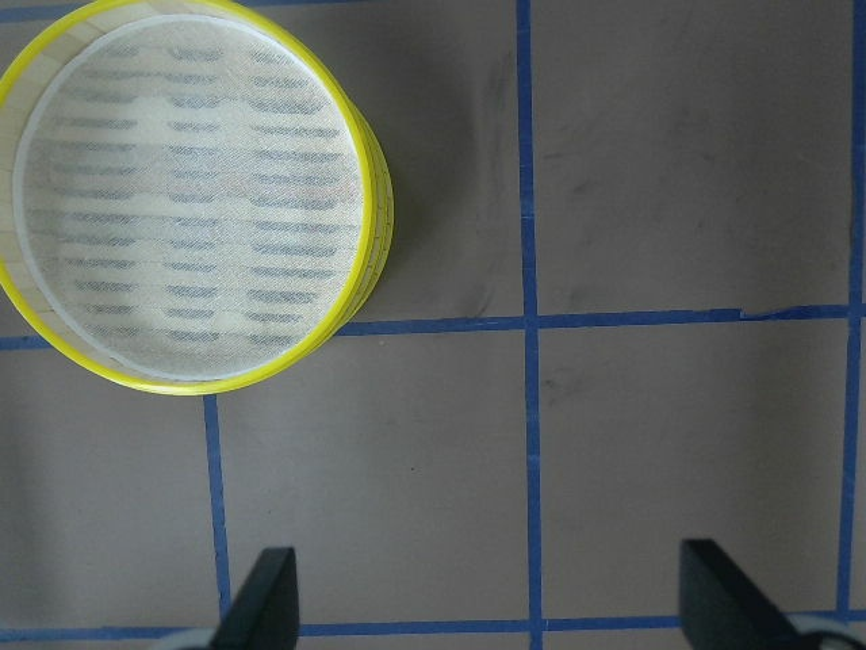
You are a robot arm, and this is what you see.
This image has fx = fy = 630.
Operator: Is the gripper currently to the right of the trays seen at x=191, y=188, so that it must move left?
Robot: Yes.
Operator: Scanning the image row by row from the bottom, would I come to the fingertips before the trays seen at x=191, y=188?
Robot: Yes.
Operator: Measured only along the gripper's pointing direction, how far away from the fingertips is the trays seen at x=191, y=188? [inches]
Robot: 8.7 in forward.
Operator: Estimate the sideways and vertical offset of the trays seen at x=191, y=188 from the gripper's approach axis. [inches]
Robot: 6.2 in left, then 4.7 in up.
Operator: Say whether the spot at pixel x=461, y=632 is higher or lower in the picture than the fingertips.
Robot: Lower.
